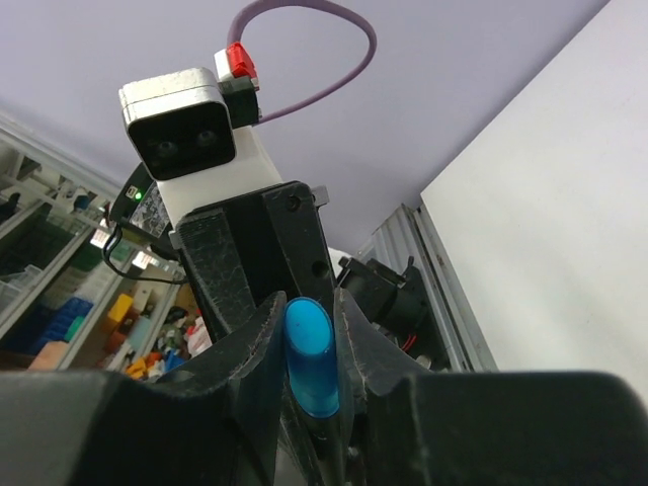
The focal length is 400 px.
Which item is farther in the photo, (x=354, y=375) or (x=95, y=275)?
(x=95, y=275)

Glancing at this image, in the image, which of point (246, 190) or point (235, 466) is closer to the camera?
point (235, 466)

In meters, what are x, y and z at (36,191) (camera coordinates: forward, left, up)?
(3.238, 2.367, 0.443)

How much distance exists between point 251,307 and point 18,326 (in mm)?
3575

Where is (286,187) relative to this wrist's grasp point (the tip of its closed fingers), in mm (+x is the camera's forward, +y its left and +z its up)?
(37, 13, 46)

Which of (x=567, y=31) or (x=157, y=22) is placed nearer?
(x=157, y=22)

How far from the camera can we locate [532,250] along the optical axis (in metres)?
0.474

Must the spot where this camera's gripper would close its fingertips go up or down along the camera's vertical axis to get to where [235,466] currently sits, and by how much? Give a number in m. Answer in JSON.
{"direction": "down", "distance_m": 0.018}

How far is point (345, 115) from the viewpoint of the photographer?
0.706 metres

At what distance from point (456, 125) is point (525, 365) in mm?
461

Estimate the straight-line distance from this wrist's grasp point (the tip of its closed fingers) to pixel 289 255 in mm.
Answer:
36

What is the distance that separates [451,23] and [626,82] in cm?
26.7

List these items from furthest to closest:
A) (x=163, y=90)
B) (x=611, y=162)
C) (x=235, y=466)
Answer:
(x=611, y=162) → (x=163, y=90) → (x=235, y=466)

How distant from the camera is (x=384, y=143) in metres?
0.736

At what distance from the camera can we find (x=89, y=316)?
308.7 centimetres

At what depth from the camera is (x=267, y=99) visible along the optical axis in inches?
27.03

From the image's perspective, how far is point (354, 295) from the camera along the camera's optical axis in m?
0.515

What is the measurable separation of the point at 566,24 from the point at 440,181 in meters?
0.307

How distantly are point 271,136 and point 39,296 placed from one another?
3.207 metres

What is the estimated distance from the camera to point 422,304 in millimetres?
581

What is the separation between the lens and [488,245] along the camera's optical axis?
54.0cm

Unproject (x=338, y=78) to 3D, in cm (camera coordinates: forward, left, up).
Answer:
(66.9, -2.1, 28.1)

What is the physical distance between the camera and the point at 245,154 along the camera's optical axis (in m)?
0.198

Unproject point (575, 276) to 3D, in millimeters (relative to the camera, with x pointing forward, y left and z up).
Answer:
(410, -258, -32)

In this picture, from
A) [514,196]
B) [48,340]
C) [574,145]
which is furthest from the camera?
[48,340]

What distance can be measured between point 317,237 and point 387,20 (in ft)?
1.853

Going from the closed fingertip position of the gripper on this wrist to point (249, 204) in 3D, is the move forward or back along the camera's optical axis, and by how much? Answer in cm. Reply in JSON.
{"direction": "forward", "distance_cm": 3.6}
